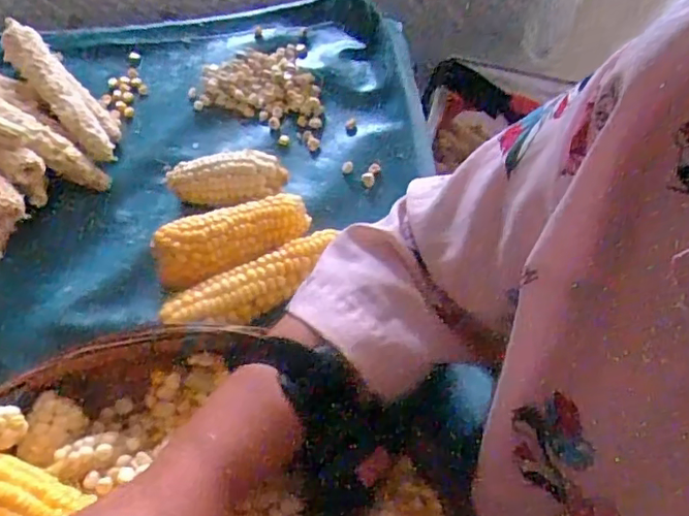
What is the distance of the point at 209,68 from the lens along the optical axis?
616 millimetres

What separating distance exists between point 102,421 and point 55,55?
1.273 ft

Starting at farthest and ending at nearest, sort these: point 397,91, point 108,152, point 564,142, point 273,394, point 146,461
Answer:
1. point 397,91
2. point 108,152
3. point 146,461
4. point 273,394
5. point 564,142

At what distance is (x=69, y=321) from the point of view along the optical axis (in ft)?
1.570

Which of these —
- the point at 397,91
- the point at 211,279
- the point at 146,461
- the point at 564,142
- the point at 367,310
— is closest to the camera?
the point at 564,142

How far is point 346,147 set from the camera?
0.565 metres

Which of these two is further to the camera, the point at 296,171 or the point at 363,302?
the point at 296,171

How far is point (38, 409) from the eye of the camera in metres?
0.400

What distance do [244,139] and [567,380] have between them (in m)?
0.382

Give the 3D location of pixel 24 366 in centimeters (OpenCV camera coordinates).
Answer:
(-24.3, 8.3, 46.6)

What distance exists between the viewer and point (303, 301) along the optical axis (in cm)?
35.8

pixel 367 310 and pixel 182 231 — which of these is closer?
pixel 367 310

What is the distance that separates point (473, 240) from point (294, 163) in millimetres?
260

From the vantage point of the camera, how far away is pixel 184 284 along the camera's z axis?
467 mm

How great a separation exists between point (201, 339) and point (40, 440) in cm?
11.8

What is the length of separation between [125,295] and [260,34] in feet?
1.038

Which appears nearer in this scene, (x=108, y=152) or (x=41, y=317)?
(x=41, y=317)

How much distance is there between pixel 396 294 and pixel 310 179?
0.225m

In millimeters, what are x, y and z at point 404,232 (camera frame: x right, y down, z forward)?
(37, -16, 378)

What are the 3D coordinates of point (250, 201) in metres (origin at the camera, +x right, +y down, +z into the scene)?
(-0.076, -0.046, 0.499)

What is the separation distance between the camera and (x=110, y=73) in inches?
24.70

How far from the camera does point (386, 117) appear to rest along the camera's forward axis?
57.9 centimetres

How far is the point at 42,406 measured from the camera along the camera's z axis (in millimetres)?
400
